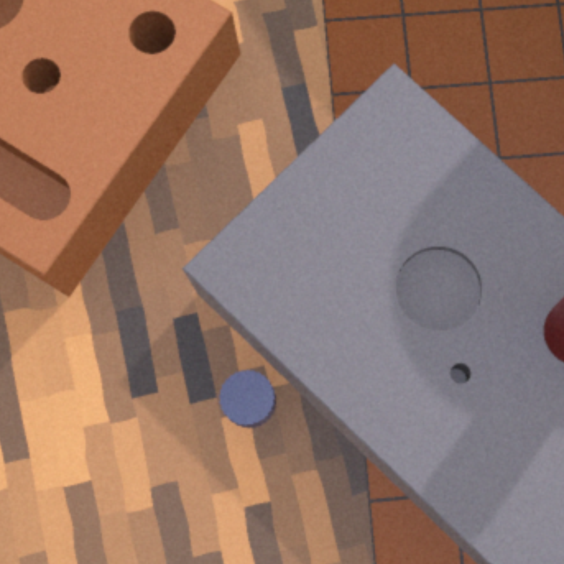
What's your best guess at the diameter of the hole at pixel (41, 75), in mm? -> 12
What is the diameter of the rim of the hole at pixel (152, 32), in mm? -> 15
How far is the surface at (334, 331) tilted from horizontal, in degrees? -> 0
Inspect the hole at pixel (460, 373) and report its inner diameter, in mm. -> 6
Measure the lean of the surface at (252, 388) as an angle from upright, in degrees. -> 90
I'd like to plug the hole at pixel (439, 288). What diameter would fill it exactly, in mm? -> 26
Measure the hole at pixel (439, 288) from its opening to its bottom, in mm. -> 4
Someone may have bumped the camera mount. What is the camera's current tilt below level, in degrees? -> 77
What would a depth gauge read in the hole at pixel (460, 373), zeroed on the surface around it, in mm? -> 13
